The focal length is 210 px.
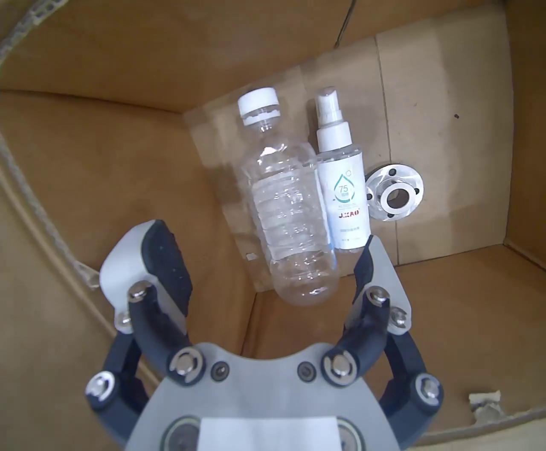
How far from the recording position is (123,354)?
70 mm

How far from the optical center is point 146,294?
73mm

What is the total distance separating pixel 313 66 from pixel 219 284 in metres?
0.212

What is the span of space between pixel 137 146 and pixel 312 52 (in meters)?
0.149

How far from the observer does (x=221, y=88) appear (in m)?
0.166

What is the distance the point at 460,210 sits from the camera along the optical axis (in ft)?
0.660

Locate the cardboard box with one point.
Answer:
(106,171)

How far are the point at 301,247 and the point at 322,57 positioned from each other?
160 mm

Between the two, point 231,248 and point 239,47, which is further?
point 231,248

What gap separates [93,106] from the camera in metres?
0.113

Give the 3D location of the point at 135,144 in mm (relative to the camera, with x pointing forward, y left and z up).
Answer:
(139, 91, 59)

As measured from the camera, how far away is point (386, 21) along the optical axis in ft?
0.428

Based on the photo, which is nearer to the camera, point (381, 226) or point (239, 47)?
point (239, 47)

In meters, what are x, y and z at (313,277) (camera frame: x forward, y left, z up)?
(0.175, -0.041, -0.042)

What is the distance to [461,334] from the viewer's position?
0.504ft

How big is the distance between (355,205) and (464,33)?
16.9 centimetres

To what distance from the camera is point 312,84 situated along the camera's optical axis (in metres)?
0.173

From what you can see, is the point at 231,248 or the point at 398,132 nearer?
the point at 398,132
